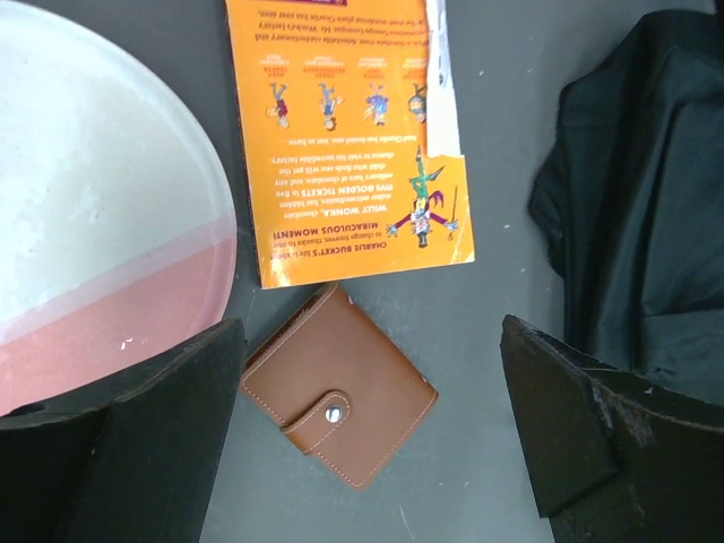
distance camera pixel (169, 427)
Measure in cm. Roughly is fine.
That's 10 centimeters.
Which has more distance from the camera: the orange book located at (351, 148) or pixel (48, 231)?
The orange book located at (351, 148).
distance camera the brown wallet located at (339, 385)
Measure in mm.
Its depth is about 256 millimeters.
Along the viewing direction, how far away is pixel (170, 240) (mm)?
Maybe 224 millimeters.
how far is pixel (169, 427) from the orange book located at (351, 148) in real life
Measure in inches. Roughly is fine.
They're about 7 inches apart.
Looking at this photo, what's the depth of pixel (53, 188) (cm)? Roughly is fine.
Estimated at 21 centimeters.
